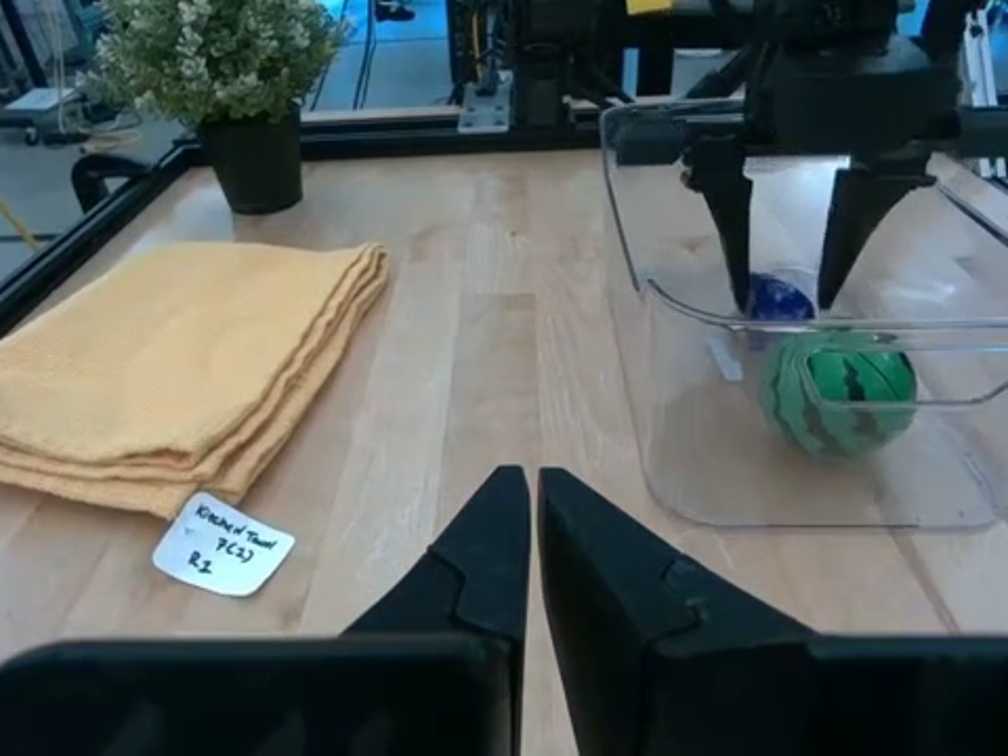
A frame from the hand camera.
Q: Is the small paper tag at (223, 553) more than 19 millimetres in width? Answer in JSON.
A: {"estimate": true}
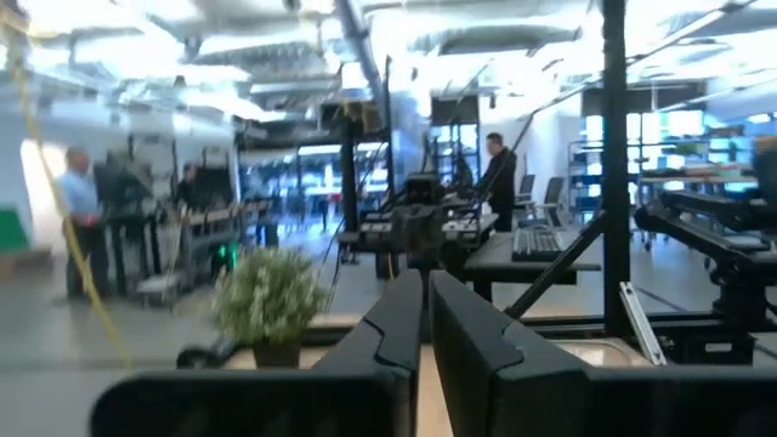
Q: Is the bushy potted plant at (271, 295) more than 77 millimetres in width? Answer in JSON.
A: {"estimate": true}
